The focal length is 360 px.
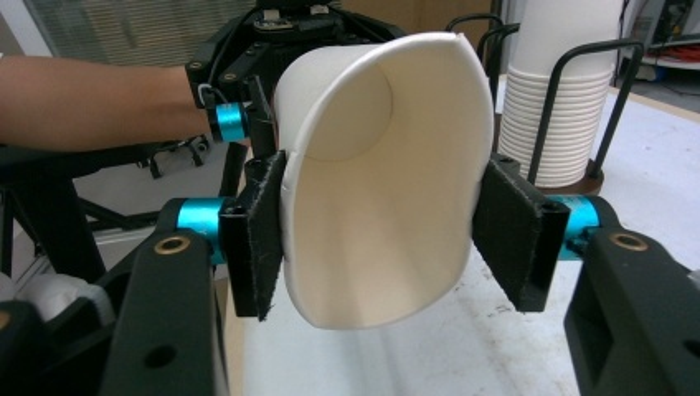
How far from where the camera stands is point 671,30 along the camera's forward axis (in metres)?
2.15

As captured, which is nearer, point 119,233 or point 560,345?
point 560,345

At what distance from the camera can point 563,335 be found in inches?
8.07

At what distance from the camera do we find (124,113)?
312 millimetres

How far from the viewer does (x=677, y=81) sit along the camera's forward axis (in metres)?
2.36

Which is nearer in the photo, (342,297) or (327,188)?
(342,297)

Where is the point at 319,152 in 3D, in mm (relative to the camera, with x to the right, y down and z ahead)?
(-14, -21, 170)

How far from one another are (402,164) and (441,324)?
0.12 metres

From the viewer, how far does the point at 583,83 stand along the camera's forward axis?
0.864 ft

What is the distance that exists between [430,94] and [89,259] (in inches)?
18.81

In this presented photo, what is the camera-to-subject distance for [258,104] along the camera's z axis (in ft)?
0.45

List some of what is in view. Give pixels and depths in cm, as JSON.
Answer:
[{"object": "cup", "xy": [388, 165], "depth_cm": 15.8}]

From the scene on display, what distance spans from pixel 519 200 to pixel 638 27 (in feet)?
9.32

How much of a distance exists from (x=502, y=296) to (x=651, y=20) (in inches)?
108.15

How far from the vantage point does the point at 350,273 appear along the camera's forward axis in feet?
0.40

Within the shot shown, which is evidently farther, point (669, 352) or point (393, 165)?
point (393, 165)

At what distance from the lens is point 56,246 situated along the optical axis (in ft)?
1.33

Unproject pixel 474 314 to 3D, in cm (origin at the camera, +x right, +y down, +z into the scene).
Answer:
(7.8, 7.3, 22.4)
